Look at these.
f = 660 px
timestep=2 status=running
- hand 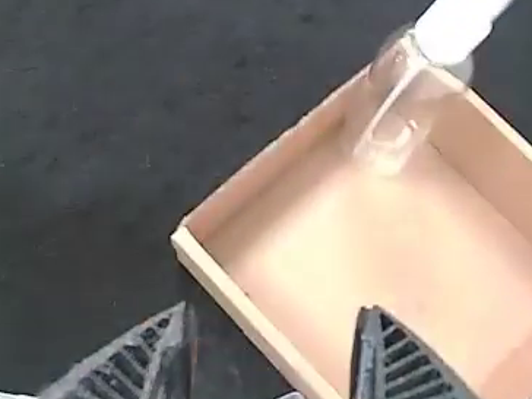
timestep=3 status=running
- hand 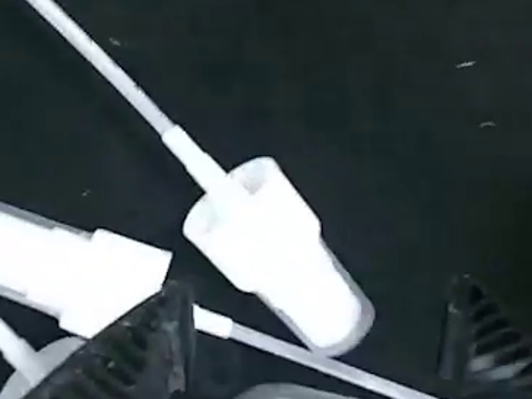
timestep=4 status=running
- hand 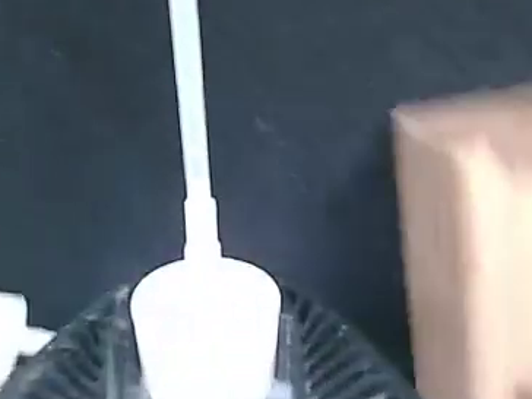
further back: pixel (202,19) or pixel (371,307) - pixel (371,307)
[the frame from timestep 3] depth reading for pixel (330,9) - 133 mm
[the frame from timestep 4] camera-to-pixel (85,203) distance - 188 mm
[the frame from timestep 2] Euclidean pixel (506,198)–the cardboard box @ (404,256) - 58 mm
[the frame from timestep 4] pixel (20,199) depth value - 186 mm
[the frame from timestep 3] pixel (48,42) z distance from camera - 132 mm
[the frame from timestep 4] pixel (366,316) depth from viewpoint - 206 mm
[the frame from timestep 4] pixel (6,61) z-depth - 176 mm
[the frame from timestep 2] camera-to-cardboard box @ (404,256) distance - 339 mm
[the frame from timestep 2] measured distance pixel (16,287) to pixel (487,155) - 239 mm
